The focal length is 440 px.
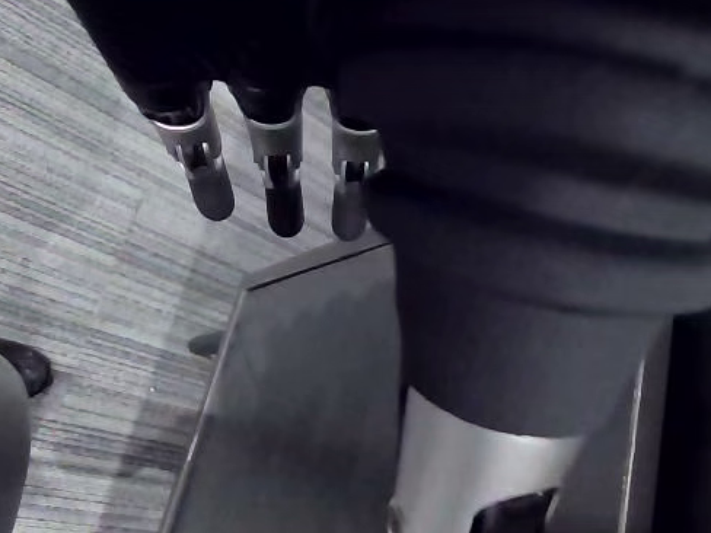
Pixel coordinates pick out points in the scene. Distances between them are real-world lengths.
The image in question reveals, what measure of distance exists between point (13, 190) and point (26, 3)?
240mm

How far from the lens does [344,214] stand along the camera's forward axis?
17.4 centimetres

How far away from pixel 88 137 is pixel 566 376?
2.267 ft

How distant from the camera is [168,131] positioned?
0.126 m

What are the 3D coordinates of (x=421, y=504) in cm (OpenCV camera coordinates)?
(1.2, 4.4, 7.9)

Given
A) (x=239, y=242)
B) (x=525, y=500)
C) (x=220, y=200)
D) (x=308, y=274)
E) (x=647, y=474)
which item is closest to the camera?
(x=525, y=500)

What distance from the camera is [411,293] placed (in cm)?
6.8

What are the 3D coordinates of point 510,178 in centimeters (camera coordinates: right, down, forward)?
(1.8, -1.0, 5.2)

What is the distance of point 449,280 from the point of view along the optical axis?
0.060 m

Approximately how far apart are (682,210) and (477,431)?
0.137 feet

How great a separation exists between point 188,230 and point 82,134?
17.6 cm

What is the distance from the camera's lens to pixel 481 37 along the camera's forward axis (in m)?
0.047

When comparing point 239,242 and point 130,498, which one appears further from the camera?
point 239,242

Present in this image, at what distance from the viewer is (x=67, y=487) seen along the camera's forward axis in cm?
54.0

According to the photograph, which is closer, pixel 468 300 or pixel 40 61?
pixel 468 300

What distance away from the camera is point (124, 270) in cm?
60.1

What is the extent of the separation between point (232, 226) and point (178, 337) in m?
0.180

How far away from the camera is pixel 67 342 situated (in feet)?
1.862

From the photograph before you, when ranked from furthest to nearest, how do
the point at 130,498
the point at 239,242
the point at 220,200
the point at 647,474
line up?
1. the point at 239,242
2. the point at 130,498
3. the point at 220,200
4. the point at 647,474

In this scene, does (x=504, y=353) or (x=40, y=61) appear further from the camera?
(x=40, y=61)

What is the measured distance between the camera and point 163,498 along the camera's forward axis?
58.0cm

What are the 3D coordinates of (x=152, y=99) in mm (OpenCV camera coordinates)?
(-45, -37, 102)
